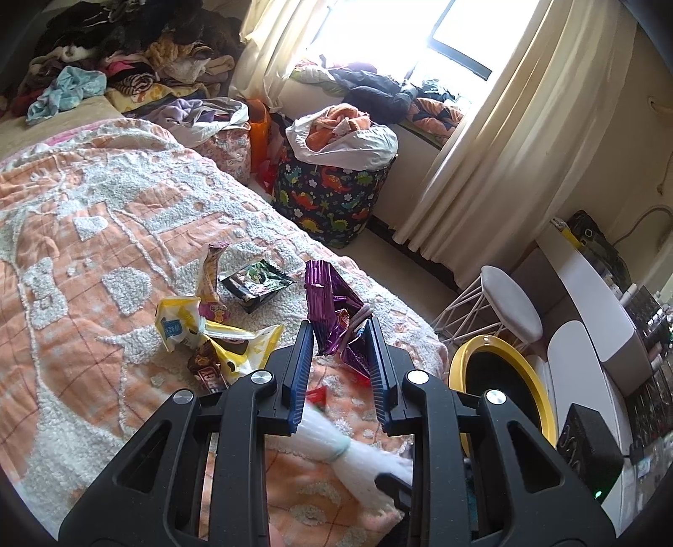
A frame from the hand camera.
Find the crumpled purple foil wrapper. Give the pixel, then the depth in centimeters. (328, 303), 12.4 cm
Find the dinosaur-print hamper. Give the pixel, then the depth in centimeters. (332, 197), 110.2 cm
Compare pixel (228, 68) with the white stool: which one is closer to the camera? The white stool.
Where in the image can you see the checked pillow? No checked pillow in view.
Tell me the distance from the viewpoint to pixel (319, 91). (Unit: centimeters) 131.3 cm.
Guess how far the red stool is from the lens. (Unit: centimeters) Not in this picture.
